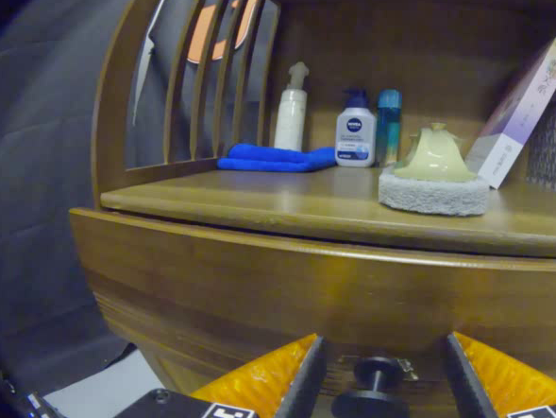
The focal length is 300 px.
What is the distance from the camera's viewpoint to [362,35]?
44.1cm

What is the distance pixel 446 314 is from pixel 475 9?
0.562m

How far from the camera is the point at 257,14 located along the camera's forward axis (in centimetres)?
42.5

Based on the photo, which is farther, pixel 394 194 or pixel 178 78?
pixel 178 78

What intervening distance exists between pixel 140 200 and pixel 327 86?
39.9 centimetres

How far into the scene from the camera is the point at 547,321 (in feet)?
0.307

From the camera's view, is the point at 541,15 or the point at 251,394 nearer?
the point at 251,394

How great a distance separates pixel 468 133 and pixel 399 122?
4.45 inches

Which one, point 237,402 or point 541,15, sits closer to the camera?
point 237,402

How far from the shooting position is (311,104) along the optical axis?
1.676 feet

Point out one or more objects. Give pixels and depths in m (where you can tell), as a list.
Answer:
- folded blue cloth (276, 157): 0.394 m
- countertop (311, 207): 0.180 m
- white pump bottle (355, 130): 0.436 m
- round black knob (371, 402)
- white spray bottle (292, 116): 0.483 m

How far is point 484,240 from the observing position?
11.8 centimetres

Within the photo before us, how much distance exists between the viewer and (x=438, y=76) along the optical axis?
398mm

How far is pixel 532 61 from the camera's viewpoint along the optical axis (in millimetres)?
241

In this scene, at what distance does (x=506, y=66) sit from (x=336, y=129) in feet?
1.043

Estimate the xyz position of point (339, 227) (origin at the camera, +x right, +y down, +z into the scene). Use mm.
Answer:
(31, 11, 151)

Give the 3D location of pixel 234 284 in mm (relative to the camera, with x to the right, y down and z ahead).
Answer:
(-26, 45, 162)

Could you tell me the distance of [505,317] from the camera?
0.103m
